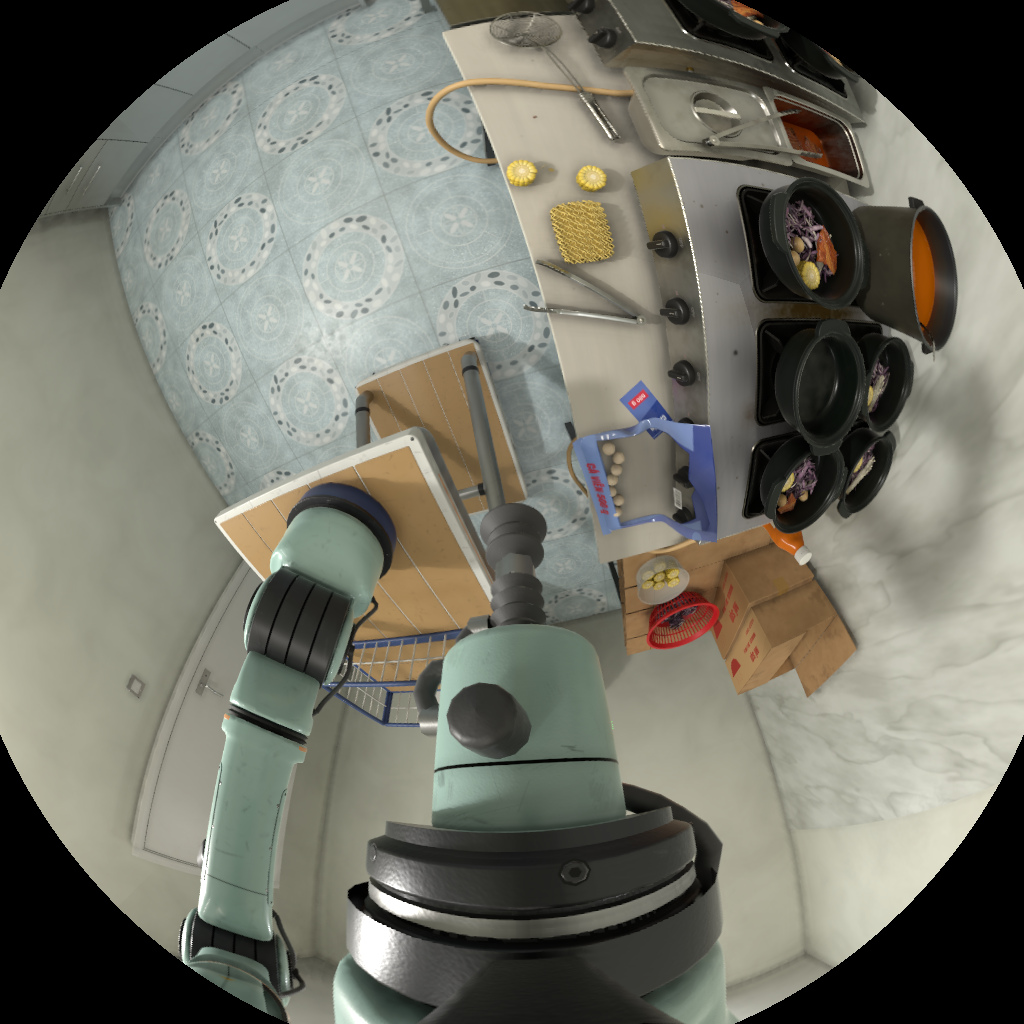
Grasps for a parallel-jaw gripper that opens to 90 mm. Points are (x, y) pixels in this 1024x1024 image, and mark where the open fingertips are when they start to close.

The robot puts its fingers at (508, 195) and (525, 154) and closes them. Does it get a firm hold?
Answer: Yes

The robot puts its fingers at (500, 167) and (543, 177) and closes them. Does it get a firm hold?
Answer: Yes

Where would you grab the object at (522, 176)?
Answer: [[500, 172], [541, 178]]

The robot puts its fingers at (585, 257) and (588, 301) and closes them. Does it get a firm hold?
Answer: No

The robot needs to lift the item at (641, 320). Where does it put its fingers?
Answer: [[588, 323], [602, 284]]

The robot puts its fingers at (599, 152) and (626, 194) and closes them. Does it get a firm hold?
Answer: No

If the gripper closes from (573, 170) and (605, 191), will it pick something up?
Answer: Yes

